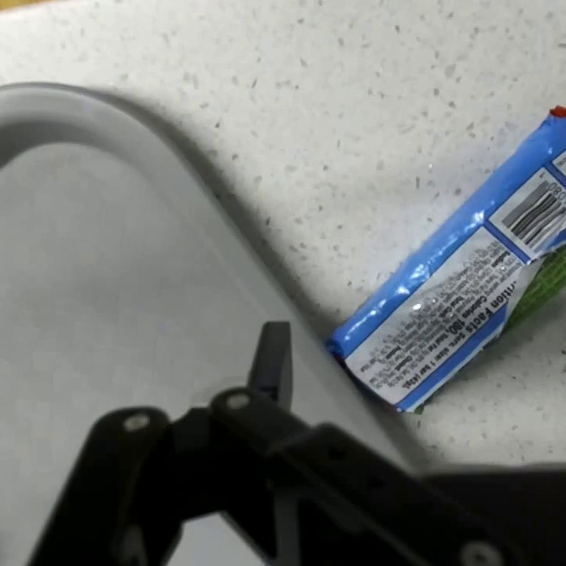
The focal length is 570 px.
Check whether the width of the white barcode label at pixel column 540, row 211 is under 1 centimetre. Return a boolean.
False
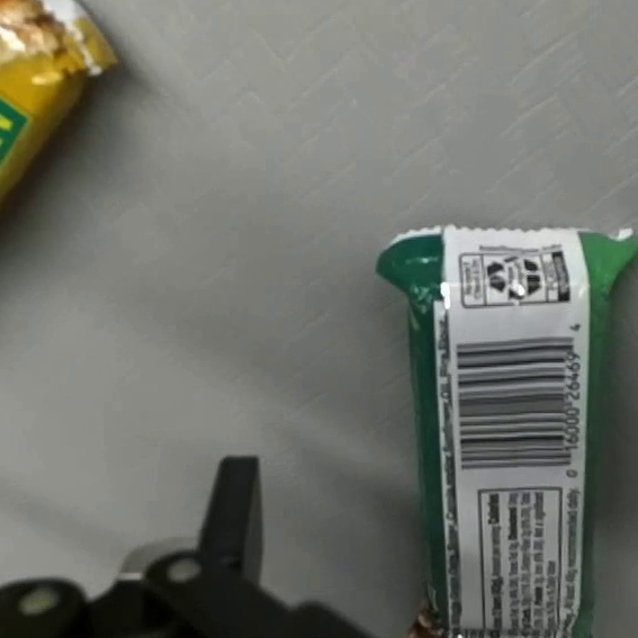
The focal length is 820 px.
Check whether the width of the barcode is under 5 centimetres. Return a boolean.
True
